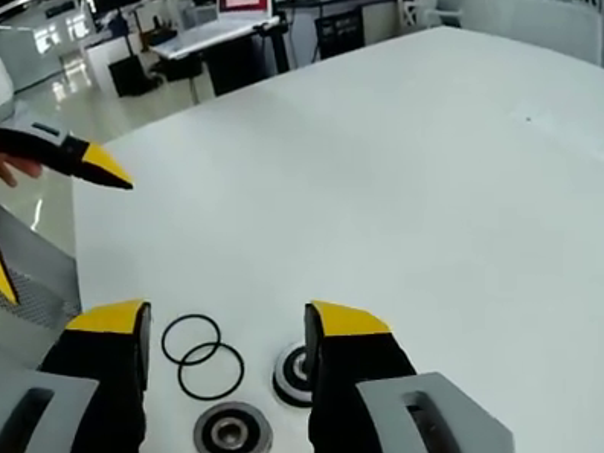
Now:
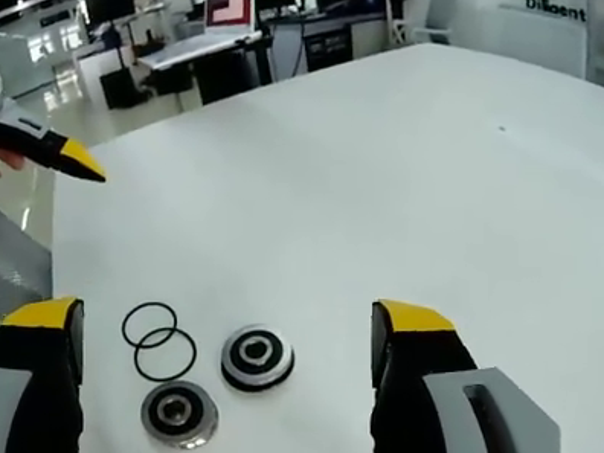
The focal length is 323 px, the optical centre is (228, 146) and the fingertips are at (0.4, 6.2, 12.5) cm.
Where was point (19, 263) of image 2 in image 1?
[42, 274]
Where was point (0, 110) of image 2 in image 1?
[13, 116]
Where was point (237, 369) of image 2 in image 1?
[291, 386]
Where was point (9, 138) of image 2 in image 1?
[25, 145]
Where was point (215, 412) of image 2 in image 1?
[270, 431]
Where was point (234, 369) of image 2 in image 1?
[287, 386]
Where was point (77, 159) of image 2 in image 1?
[100, 166]
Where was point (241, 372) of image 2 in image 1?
[295, 389]
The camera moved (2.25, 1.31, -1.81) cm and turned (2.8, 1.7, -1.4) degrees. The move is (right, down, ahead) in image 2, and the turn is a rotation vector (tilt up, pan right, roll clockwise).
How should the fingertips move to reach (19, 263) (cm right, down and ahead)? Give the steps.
Match in image 1: (42, 274)
Lens distortion: large, but it mostly cancels out here
Corrected for the turn = (42, 274) rotated by (-2.8, -1.7, 1.4) degrees = (22, 290)
Shift in y = 290 - 263 = 27 px
Pixels from centre = 290 - 146 = 144 px
Depth = (focal length × move down - pixels from centre × move ahead) / shift = (323 × 1.31 - 144 × (-1.81)) / 27 = (423.13 - (-260.64)) / 27 = 683.77 / 27 = 25.3 cm
Right of the camera ≈ -20.6 cm
Down from the camera ≈ 11.5 cm
From the fingertips = (right, down, depth) - fingertips = (-20.6, 11.5, 25.3) - (0.4, 6.2, 12.5) = (-21.0, 5.3, 12.8) cm
Between the fingers? no
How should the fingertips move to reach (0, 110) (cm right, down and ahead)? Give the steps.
Match in image 1: (13, 116)
Lens distortion: too large to triangulate
Estimated depth ≈ 24.4 cm
Right of the camera ≈ -21.1 cm
Down from the camera ≈ -3.3 cm
From the fingertips = (right, down, depth) - fingertips = (-21.1, -3.3, 24.4) - (0.4, 6.2, 12.5) = (-21.5, -9.5, 11.9) cm
Between the fingers? no
